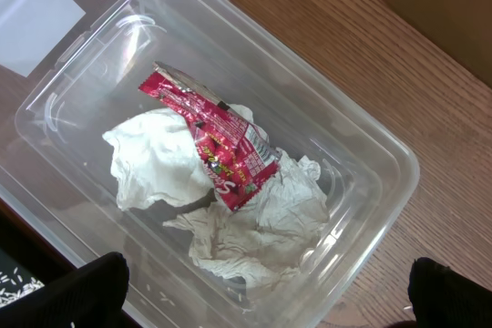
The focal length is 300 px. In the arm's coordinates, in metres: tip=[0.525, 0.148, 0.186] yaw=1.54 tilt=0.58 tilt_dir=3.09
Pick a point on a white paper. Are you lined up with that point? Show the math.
White paper: pixel (23, 25)
Going straight down, the gripper lands at: (265, 227)
Gap right in the picture ≈ -0.202 m
Gap up in the picture ≈ 0.162 m
Picture right, in the arm's axes = (cos(yaw), sin(yaw)) = (cos(1.54), sin(1.54)) = (0.031, 1.000)
Picture up, in the arm's axes = (-sin(yaw), cos(yaw)) = (-1.000, 0.031)
Move = gap right × picture right + gap up × picture up = -0.202 × (0.031, 1.000) + 0.162 × (-1.000, 0.031) = (-0.168, -0.197) m
Goal = tip + move = (0.525, 0.148) + (-0.168, -0.197) = (0.357, -0.049) m
Length of the move = √((-0.168)² + (-0.197)²) = 0.259 m
Lined up (within 0.02 m)? 0.259 ≥ 0.02, so no
